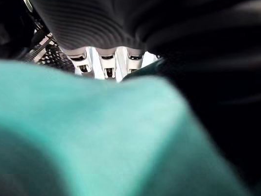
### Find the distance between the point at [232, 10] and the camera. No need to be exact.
7 cm

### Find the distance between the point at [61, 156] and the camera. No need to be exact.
6 cm

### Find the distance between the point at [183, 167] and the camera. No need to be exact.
7 cm

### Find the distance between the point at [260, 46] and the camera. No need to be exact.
7 cm

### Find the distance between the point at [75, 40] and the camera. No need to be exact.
9 cm

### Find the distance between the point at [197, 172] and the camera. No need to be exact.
7 cm

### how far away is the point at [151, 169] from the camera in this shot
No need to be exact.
7 cm

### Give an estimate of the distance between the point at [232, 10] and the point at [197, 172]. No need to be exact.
7 cm

